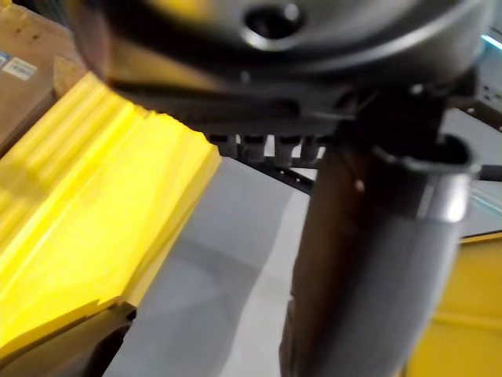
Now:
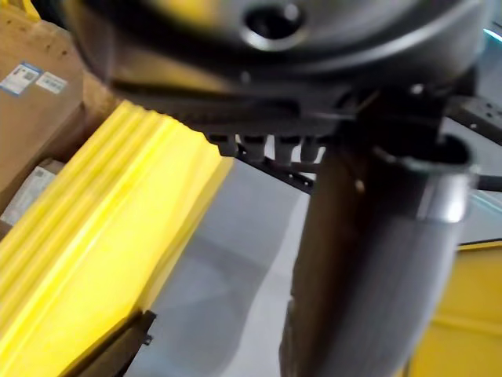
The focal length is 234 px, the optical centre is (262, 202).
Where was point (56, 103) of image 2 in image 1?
[24, 90]
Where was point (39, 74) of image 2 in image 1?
[7, 59]
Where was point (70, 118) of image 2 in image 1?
[40, 107]
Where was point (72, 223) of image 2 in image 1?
[17, 216]
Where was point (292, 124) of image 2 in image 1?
on the gripper
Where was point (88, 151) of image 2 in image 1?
[41, 130]
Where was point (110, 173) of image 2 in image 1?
[67, 155]
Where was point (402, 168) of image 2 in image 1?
on the gripper
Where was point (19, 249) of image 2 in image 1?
out of view
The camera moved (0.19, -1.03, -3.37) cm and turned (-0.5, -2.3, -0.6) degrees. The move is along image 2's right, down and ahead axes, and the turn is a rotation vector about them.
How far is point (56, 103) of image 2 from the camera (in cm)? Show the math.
Same point in image 1: (24, 90)
Lens distortion: too large to triangulate
Depth ≈ 41.3 cm
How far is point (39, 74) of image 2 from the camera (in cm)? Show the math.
Same point in image 1: (7, 59)
Lens distortion: too large to triangulate
Depth ≈ 41.9 cm
